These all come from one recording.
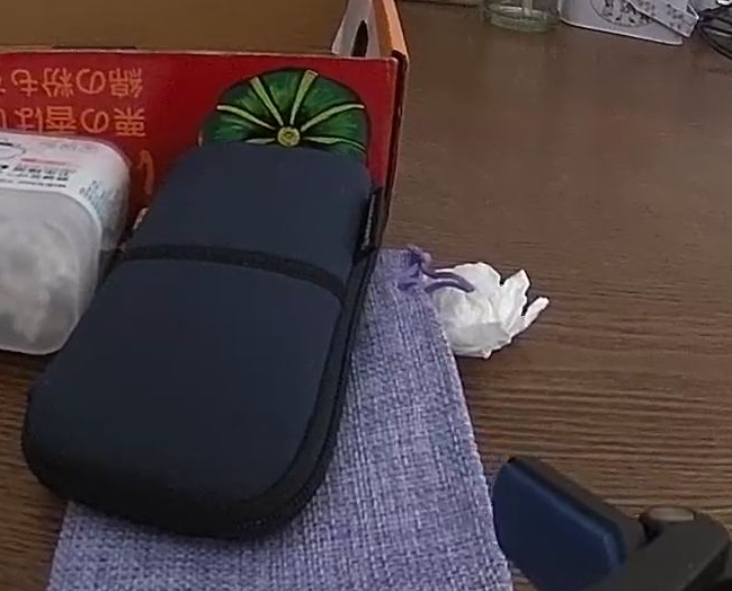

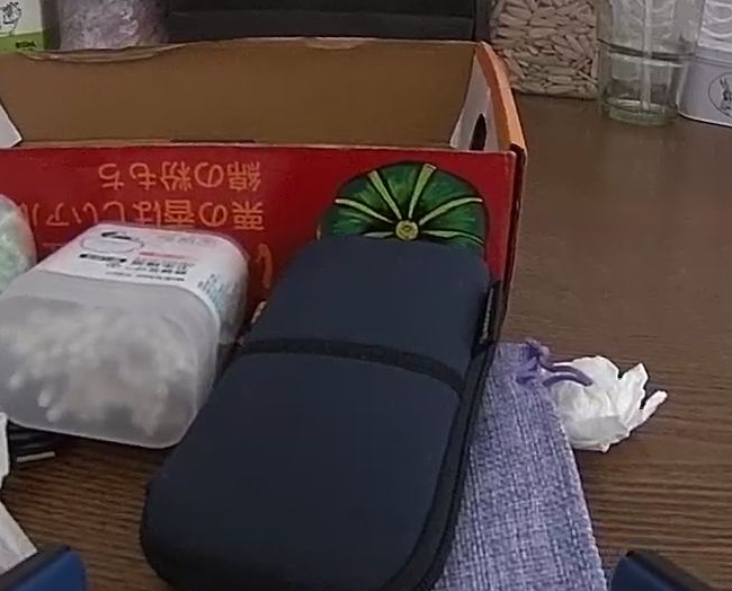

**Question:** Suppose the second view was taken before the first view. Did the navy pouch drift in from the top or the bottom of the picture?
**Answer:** the bottom

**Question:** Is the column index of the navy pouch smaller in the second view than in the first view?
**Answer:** no

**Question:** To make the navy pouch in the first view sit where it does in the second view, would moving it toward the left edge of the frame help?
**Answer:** no

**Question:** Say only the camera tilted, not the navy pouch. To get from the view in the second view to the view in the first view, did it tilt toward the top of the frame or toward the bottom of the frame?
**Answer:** toward the bottom of the frame

